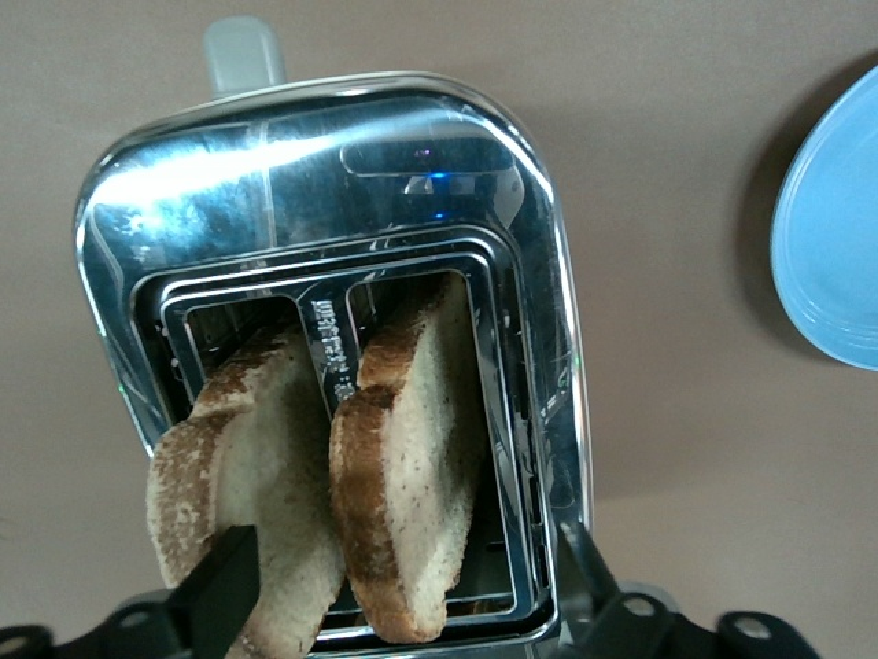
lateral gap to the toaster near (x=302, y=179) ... 3 centimetres to the left
